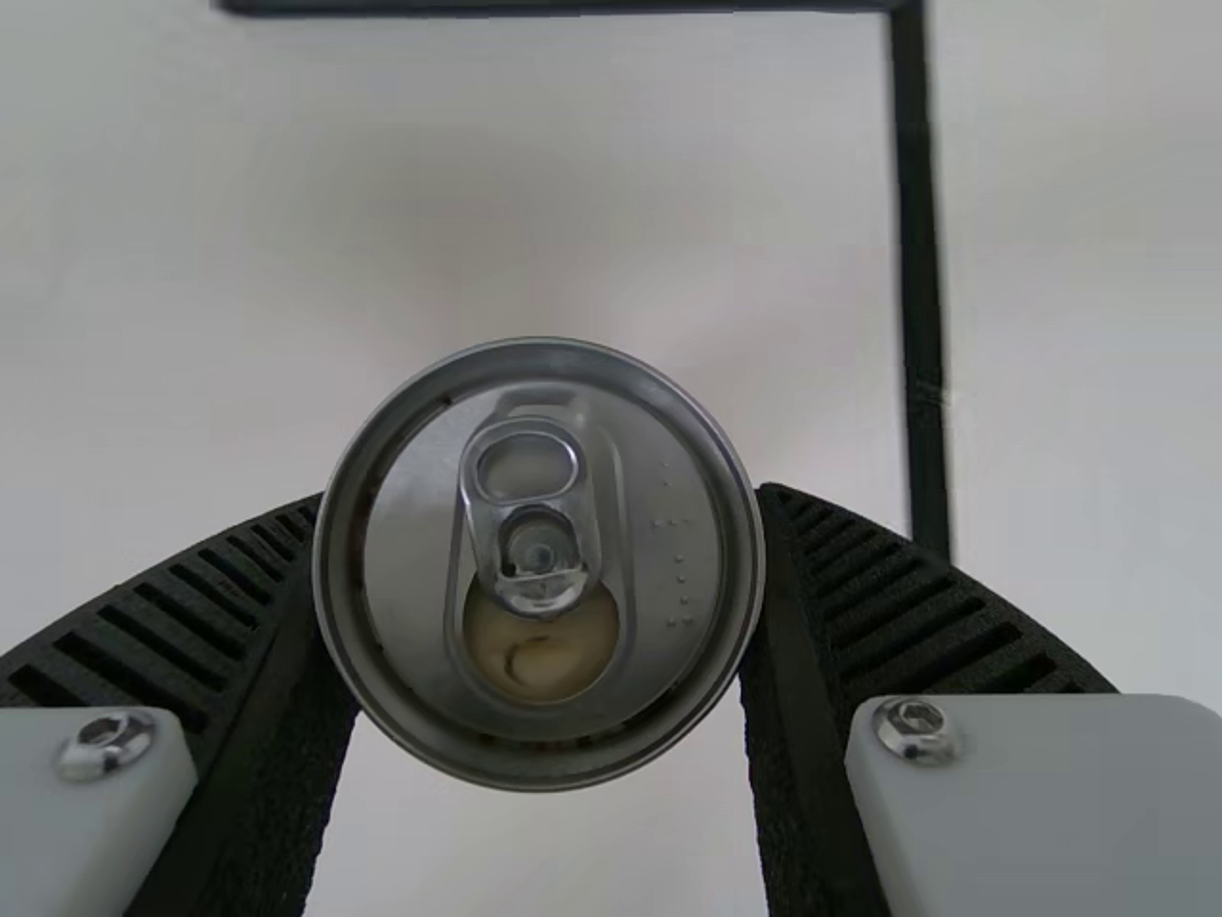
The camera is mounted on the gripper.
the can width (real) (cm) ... 5.4
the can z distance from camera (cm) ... 8.8
